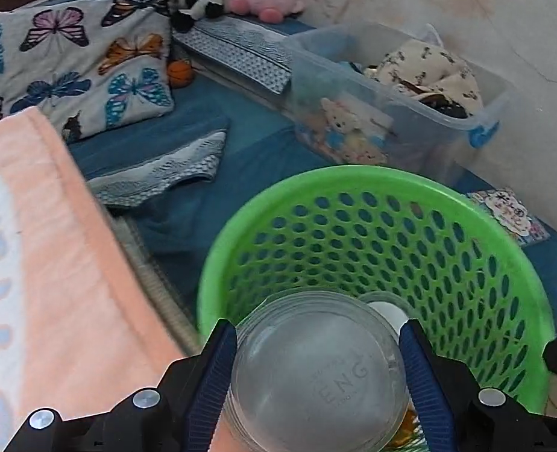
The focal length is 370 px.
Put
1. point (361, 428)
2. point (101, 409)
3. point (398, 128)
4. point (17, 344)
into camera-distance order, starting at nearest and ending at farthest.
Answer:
point (361, 428) < point (101, 409) < point (17, 344) < point (398, 128)

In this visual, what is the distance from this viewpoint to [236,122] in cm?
94.1

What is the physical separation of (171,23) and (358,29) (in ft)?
2.024

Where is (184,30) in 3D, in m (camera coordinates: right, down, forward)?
(-0.321, -0.640, 1.076)

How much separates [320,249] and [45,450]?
1.105ft

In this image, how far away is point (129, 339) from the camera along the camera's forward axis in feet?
0.722

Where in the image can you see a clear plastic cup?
(316, 381)

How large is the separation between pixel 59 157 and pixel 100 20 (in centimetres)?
82.6

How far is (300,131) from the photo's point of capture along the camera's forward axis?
854 millimetres

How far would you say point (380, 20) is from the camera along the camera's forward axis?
82.8 centimetres

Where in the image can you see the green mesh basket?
[437,222]

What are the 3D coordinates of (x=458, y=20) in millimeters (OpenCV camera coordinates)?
(393, -470, 673)

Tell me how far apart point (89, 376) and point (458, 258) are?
0.331 metres

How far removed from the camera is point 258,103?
1.008 m

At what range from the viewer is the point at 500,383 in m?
0.251

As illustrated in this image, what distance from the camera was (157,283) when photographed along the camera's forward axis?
263mm

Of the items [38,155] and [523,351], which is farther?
[38,155]

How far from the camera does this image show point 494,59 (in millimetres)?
657

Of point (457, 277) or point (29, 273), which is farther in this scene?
point (457, 277)
